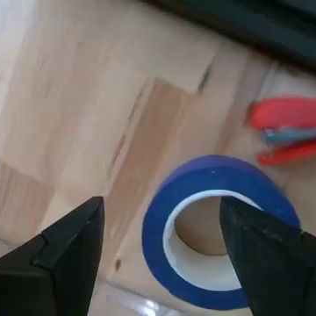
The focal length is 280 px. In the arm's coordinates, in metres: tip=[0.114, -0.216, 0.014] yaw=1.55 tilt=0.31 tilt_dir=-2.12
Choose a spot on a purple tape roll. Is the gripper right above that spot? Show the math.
Purple tape roll: pixel (209, 175)
Going straight down, the gripper lands at: (170, 199)
Offset right in the picture ~ 0.015 m
Offset up in the picture ~ 0.011 m
Picture right, in the arm's axes = (cos(yaw), sin(yaw)) = (cos(1.55), sin(1.55)) = (0.021, 1.000)
Picture up, in the arm's axes = (-sin(yaw), cos(yaw)) = (-1.000, 0.021)
Move = offset right * picture right + offset up * picture up = 0.015 * (0.021, 1.000) + 0.011 * (-1.000, 0.021) = (-0.011, 0.015) m
New position = tip + move = (0.114, -0.216) + (-0.011, 0.015) = (0.103, -0.201) m
Distance to move = sqrt((-0.011)**2 + 0.015**2) = 0.019 m
Lined up (within 0.02 m)? 0.019 < 0.02, so yes
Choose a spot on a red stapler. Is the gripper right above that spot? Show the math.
Red stapler: pixel (310, 127)
Going straight down, the gripper lands at: (170, 199)
Offset right in the picture ~ 0.051 m
Offset up in the picture ~ 0.030 m
Picture right, in the arm's axes = (cos(yaw), sin(yaw)) = (cos(1.55), sin(1.55)) = (0.021, 1.000)
Picture up, in the arm's axes = (-sin(yaw), cos(yaw)) = (-1.000, 0.021)
Move = offset right * picture right + offset up * picture up = 0.051 * (0.021, 1.000) + 0.030 * (-1.000, 0.021) = (-0.029, 0.052) m
New position = tip + move = (0.114, -0.216) + (-0.029, 0.052) = (0.085, -0.164) m
Distance to move = sqrt((-0.029)**2 + 0.052**2) = 0.060 m
Lined up (within 0.02 m)? 0.060 >= 0.02, so no
